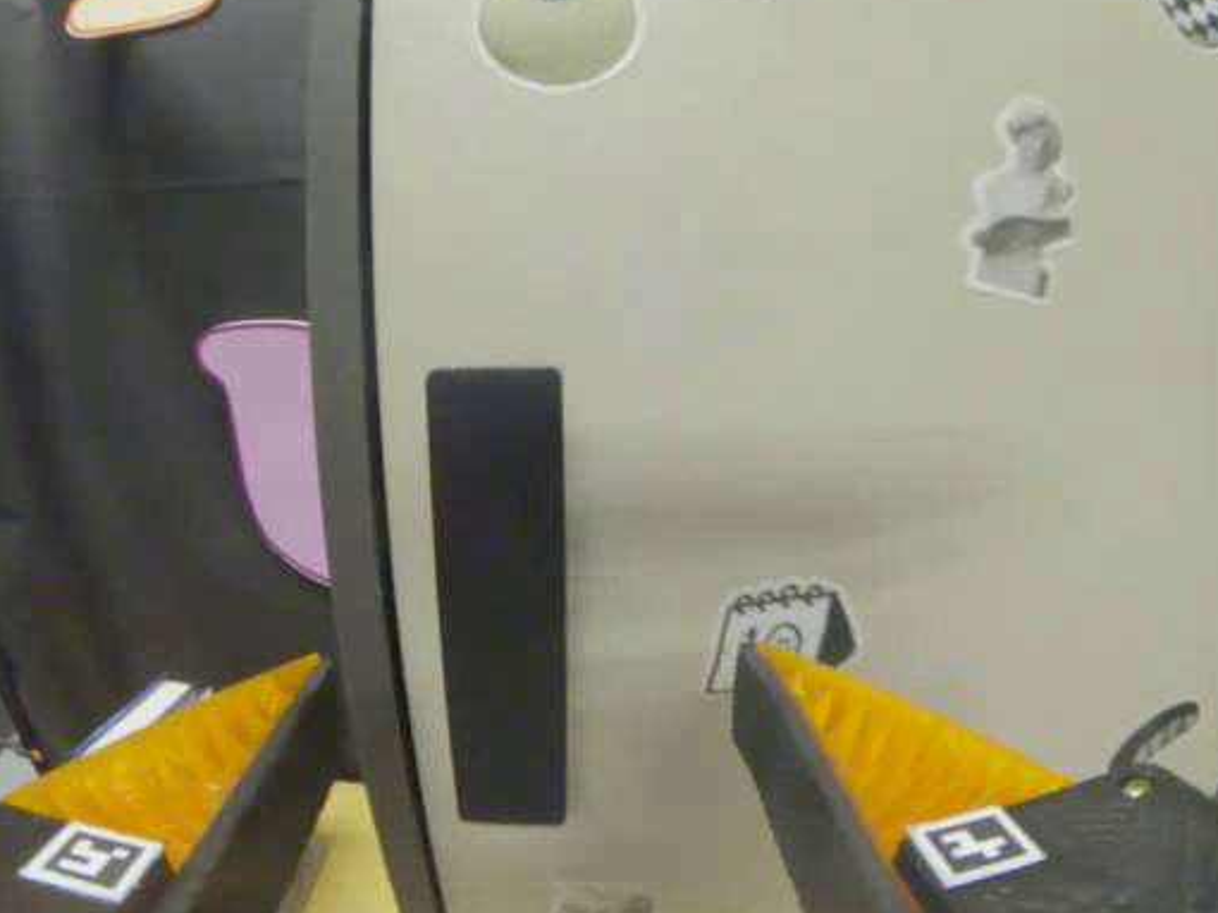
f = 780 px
For the black vertical rectangular handle strip at (x=497, y=591) to get to the white bust sticker at (x=1020, y=204), it must be dragged across the image to the right.
The pale cream ball sticker at (x=560, y=22) is offset from the white bust sticker at (x=1020, y=204), in the camera's directions, by 0.13 m to the left, 0.05 m up and 0.01 m forward.
In image terms, the vertical direction the white bust sticker at (x=1020, y=204) must move to reach the black vertical rectangular handle strip at (x=497, y=591) is down.
